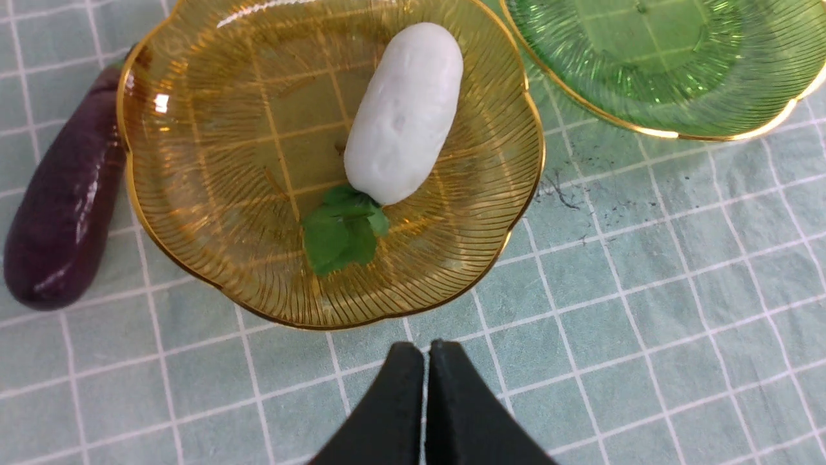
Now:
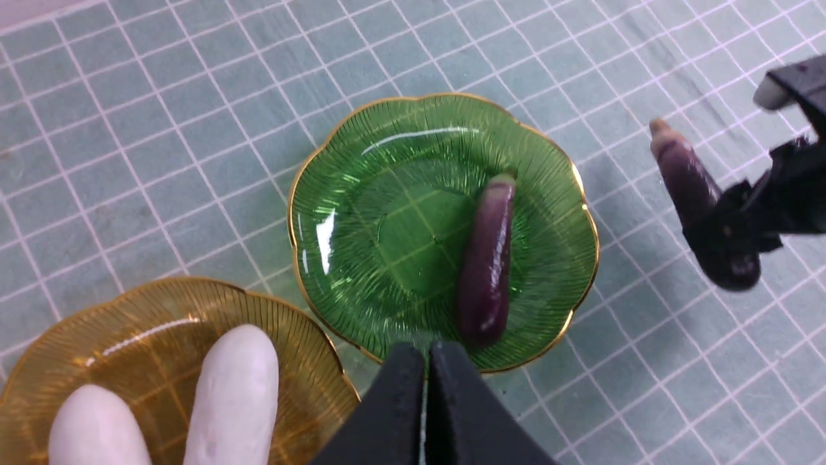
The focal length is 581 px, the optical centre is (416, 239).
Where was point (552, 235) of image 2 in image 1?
[772, 34]
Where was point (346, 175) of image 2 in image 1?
out of view
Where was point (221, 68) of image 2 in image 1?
out of view
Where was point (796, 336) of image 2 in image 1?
out of view
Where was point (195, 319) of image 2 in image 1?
[373, 4]
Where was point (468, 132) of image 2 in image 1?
out of view
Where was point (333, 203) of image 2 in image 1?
out of view
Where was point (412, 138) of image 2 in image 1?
out of view
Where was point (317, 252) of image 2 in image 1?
out of view
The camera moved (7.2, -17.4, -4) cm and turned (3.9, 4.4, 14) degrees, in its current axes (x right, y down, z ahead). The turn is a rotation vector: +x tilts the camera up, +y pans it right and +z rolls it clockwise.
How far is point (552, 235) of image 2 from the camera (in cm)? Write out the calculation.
Match in image 1: (772, 34)
Lens distortion: small
Without the rotation = (772, 34) rotated by (-3.9, -4.4, -14) degrees = (655, 15)
Parallax in y = 15 - 235 = -220 px
Pixels from centre = 15 - 239 = -224 px
Depth = (focal length × move down - pixels from centre × move ahead) / parallax = (581 × (-17.4) - (-224) × (-4)) / (-220) = (-10109.4 - 896) / (-220) = -11005.4 / (-220) = 50.0 cm
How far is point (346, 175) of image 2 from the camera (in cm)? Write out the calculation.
Match in image 1: out of view, so can't triangulate
Depth by eye ≈ 48.0 cm
